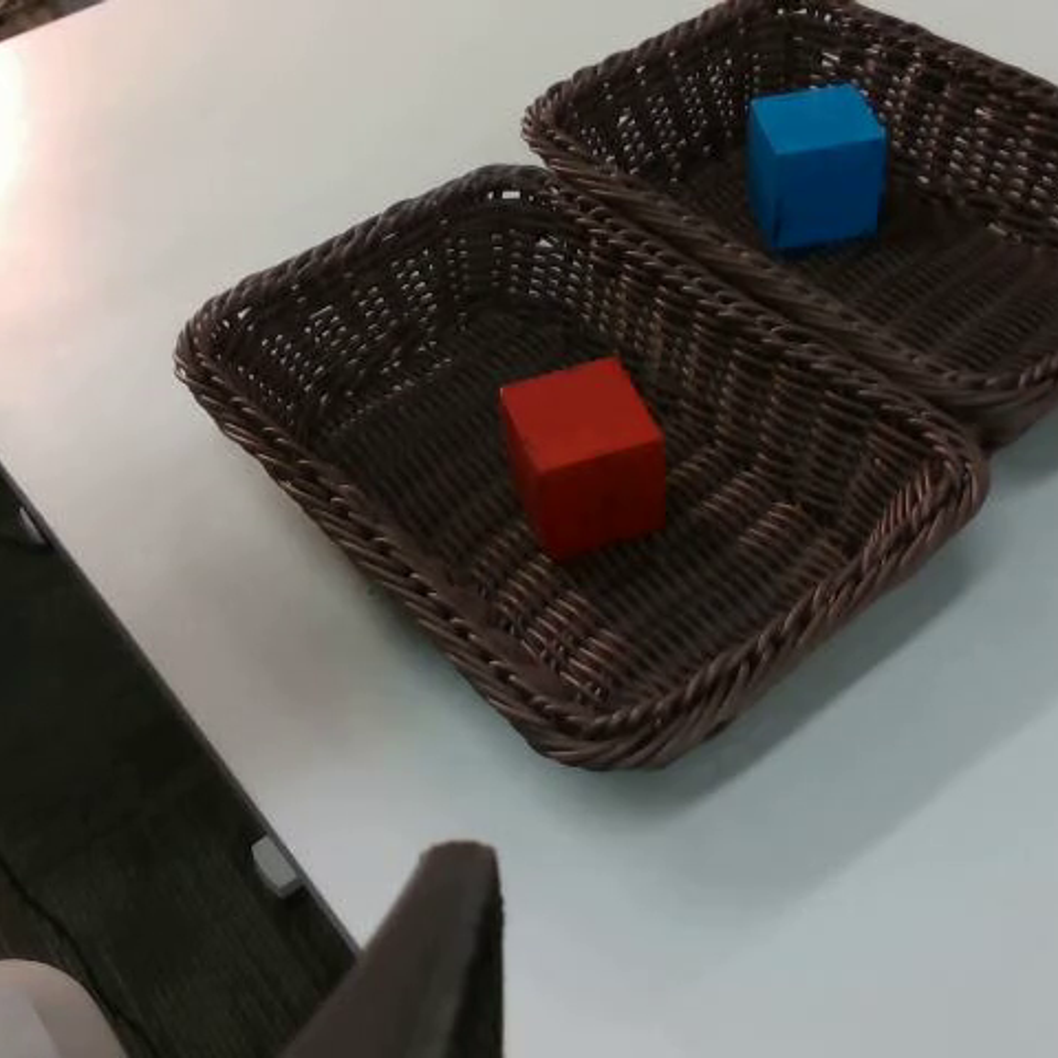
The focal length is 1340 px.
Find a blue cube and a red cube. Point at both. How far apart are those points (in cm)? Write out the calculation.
Blue cube: pixel (818, 166), depth: about 59.0 cm
Red cube: pixel (585, 455), depth: about 47.7 cm
Gap across the image: about 17.1 cm
Depth gap = 59.0 - 47.7 = 11.3 cm
Total distance = sqrt(gap across the image^2 + depth gap^2) = sqrt(17.1^2 + 11.3^2) = 20.5 cm
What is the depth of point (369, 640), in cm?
50.5
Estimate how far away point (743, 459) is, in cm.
53.8
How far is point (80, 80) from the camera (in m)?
0.817
